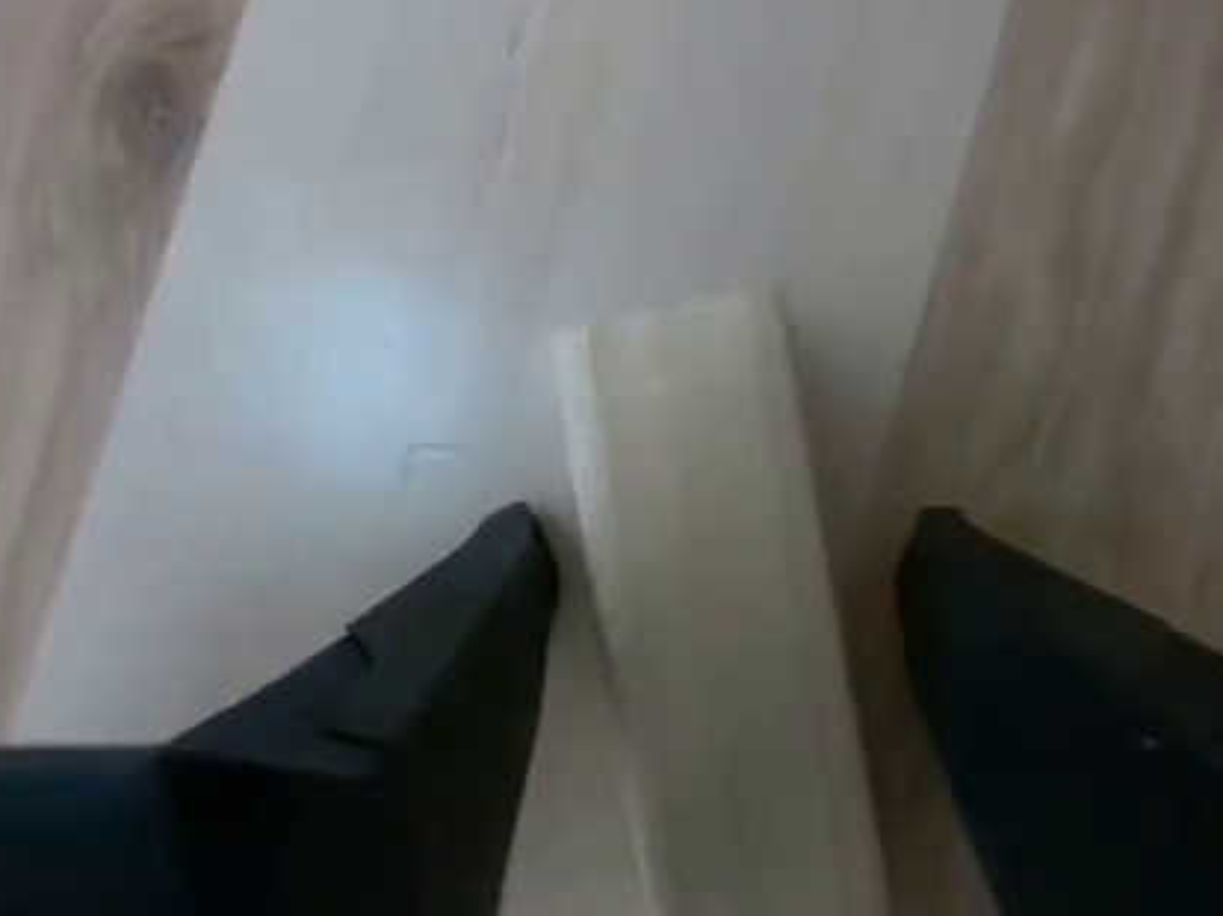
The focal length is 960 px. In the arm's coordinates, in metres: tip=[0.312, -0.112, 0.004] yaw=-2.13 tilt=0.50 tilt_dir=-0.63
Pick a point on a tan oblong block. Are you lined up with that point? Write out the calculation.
Tan oblong block: pixel (710, 604)
Going straight down, the gripper lands at: (717, 560)
Error right in the image ≈ -0.004 m
Error up in the image ≈ -0.004 m
Image right, in the arm's axes = (cos(yaw), sin(yaw)) = (cos(-2.13), sin(-2.13)) = (-0.531, -0.848)
Image up, in the arm's axes = (-sin(yaw), cos(yaw)) = (0.848, -0.531)
Move = error right * image right + error up * image up = -0.004 * (-0.531, -0.848) + (-0.004) * (0.848, -0.531) = (-0.001, 0.006) m
Goal = tip + move = (0.312, -0.112) + (-0.001, 0.006) = (0.311, -0.106) m
Length of the move = sqrt((-0.001)^2 + 0.006^2) = 0.006 m
Lined up (within 0.02 m)? 0.006 < 0.02, so yes
